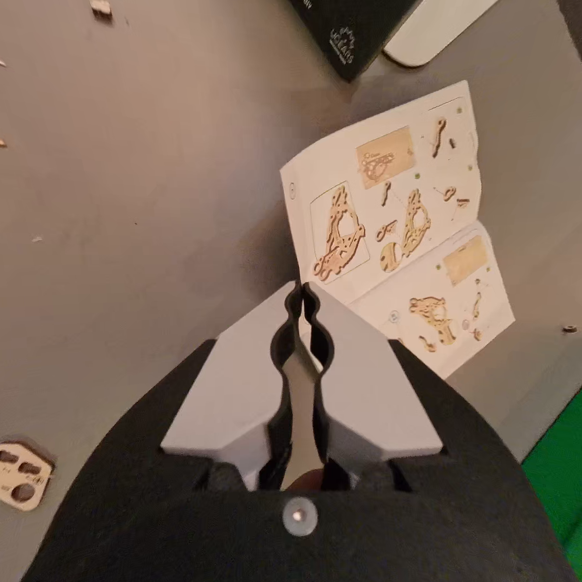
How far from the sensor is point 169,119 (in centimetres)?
15.6

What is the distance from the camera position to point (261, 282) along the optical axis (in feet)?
0.550

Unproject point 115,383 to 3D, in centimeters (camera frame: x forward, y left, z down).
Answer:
(14.4, 8.4, 4.5)

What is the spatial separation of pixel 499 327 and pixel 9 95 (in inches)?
12.37

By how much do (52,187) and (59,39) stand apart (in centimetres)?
6.5

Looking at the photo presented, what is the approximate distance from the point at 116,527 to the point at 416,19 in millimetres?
285

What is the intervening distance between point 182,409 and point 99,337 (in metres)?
0.096

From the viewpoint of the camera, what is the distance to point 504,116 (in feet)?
0.754

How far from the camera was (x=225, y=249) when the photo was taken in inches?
6.39

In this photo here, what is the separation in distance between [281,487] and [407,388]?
0.134 m

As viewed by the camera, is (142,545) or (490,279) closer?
(142,545)

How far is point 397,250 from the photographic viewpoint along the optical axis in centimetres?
18.5

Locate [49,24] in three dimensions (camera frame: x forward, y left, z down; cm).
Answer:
(14.2, 10.3, -11.4)

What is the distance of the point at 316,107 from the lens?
0.595 ft

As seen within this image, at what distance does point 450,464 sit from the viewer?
0.188ft

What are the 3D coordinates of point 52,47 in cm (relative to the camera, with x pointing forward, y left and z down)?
(14.2, 10.3, -10.5)

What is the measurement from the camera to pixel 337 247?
162 millimetres

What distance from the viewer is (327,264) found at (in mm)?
162

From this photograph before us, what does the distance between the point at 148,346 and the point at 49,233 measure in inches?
2.57
